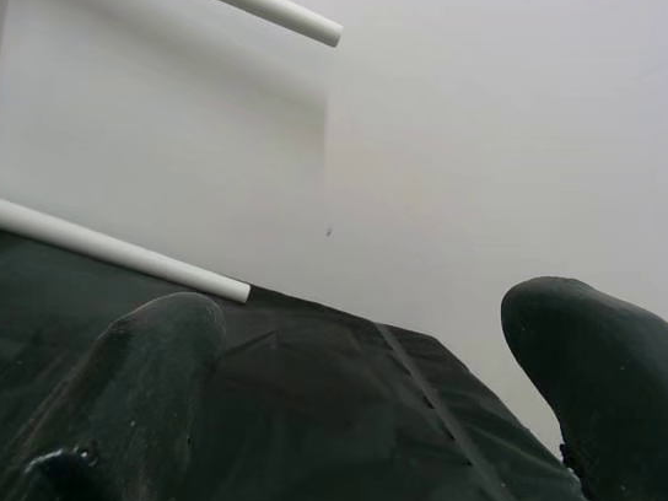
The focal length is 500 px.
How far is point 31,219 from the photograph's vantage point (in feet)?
1.91

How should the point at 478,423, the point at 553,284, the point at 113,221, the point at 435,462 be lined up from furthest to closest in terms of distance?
the point at 113,221 → the point at 478,423 → the point at 435,462 → the point at 553,284

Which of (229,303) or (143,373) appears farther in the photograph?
(229,303)

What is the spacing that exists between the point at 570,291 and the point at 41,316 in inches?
16.09

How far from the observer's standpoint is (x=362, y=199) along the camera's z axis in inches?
27.32

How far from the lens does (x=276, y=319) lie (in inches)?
23.22

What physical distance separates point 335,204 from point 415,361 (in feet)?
0.77

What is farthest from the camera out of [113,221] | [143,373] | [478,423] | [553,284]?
[113,221]

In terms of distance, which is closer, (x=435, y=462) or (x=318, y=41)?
(x=435, y=462)

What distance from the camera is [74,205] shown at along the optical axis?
63.6 centimetres

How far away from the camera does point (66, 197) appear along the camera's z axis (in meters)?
0.63

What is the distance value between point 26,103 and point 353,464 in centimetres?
57.4

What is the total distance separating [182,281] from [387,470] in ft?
1.14

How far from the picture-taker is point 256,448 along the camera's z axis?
32.4 centimetres

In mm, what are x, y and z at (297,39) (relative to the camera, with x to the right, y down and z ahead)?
(-46, -263, 622)

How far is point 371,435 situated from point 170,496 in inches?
13.84

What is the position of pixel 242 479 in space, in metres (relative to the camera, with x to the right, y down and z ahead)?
(-0.054, 0.134, 0.291)

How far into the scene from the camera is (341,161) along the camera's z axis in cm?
67.7

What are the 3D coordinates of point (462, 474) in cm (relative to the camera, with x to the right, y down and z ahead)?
(10.2, 17.9, 39.9)

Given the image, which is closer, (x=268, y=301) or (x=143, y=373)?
(x=143, y=373)

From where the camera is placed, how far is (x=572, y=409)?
8.4cm

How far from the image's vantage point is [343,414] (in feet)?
1.36

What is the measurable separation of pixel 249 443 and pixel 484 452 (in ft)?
0.77
